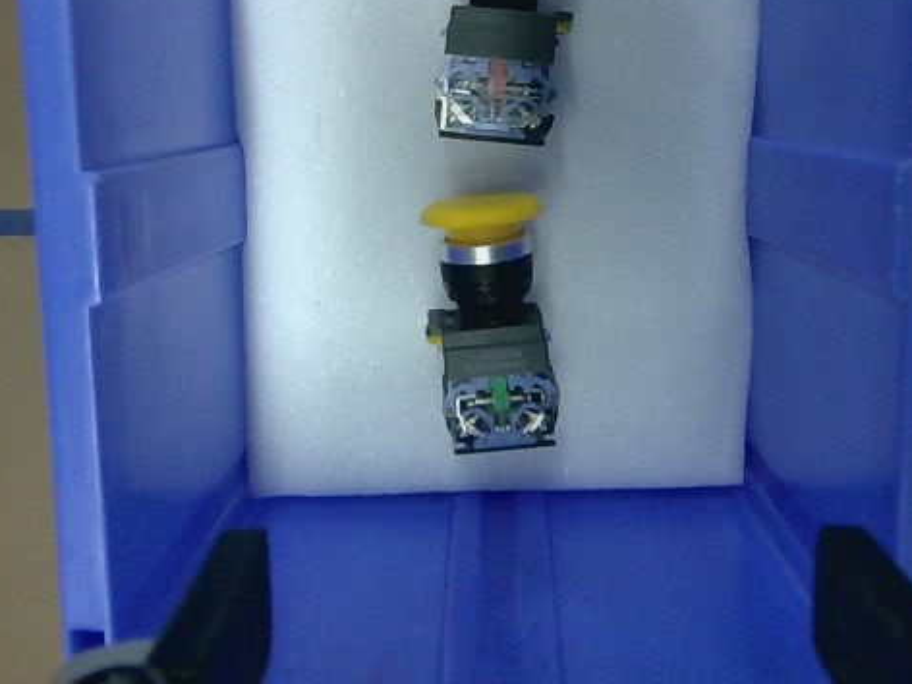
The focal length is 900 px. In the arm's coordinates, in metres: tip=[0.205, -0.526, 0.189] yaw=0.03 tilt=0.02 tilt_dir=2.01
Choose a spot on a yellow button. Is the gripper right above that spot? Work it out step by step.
Yellow button: at (472, 219)
Spot straight below the gripper: (527, 374)
Gap right in the image ≈ -0.016 m
Gap up in the image ≈ 0.048 m
Image right, in the arm's axes = (cos(yaw), sin(yaw)) = (cos(0.03), sin(0.03)) = (1.000, 0.030)
Image up, in the arm's axes = (-sin(yaw), cos(yaw)) = (-0.030, 1.000)
Move = gap right · image right + gap up · image up = -0.016 · (1.000, 0.030) + 0.048 · (-0.030, 1.000) = (-0.017, 0.048) m
New position = tip + move = (0.205, -0.526) + (-0.017, 0.048) = (0.188, -0.478) m
Length of the move = √((-0.017)² + 0.048²) = 0.051 m
Lined up (within 0.02 m)? 0.051 ≥ 0.02, so no
